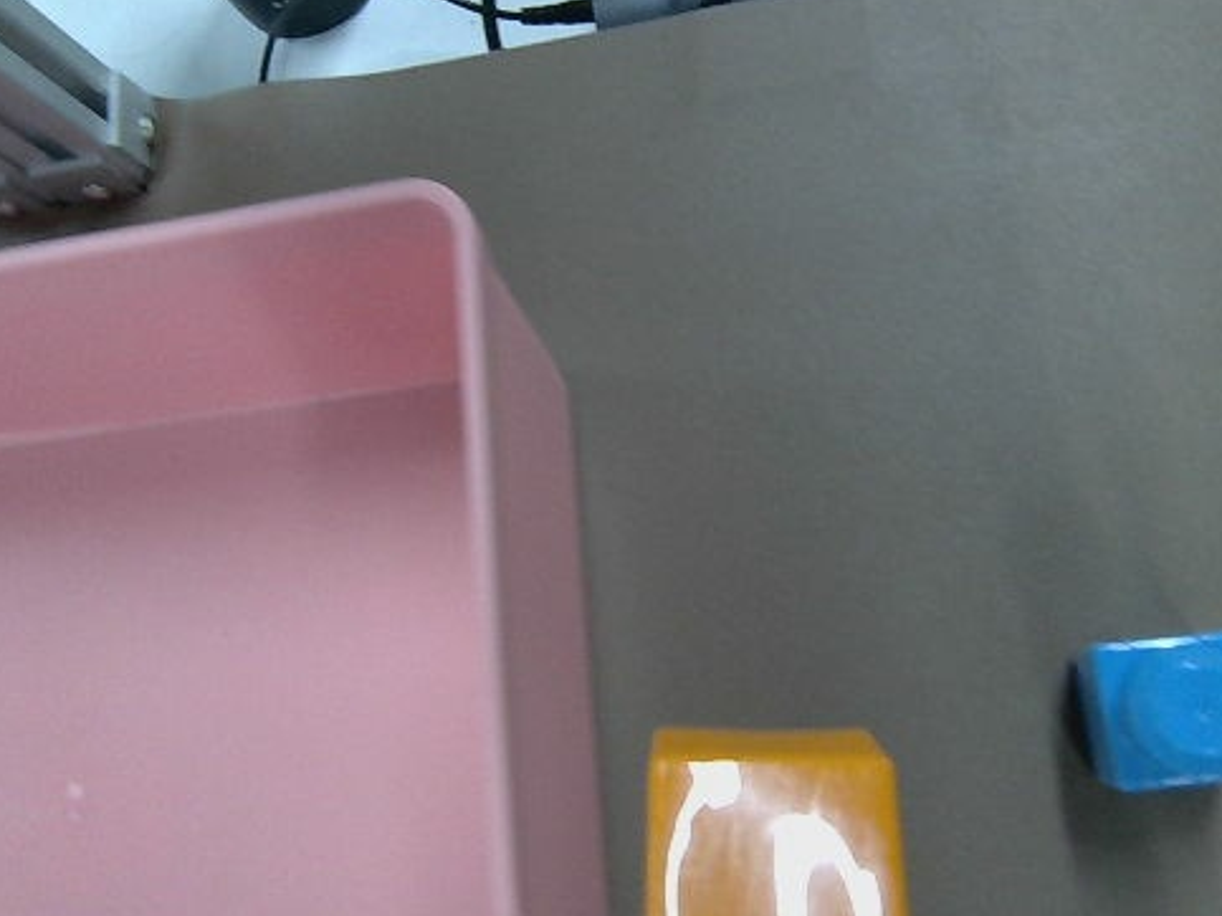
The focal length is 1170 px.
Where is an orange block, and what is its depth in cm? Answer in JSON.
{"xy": [777, 897], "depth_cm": 13.9}
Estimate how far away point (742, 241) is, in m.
0.342
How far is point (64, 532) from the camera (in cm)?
35.8
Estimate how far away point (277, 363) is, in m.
0.326
